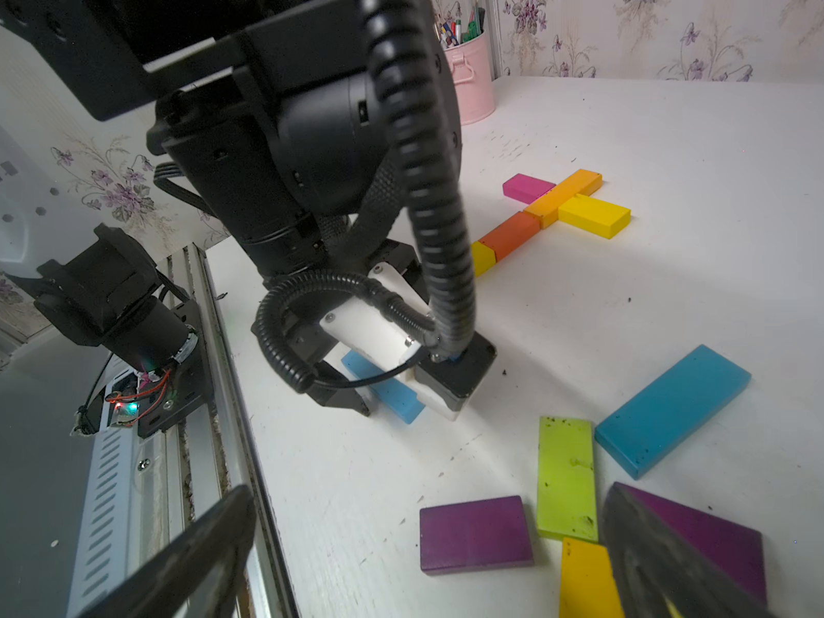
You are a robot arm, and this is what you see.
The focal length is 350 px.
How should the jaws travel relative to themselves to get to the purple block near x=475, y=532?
right: 28 mm / down: 97 mm / forward: 55 mm
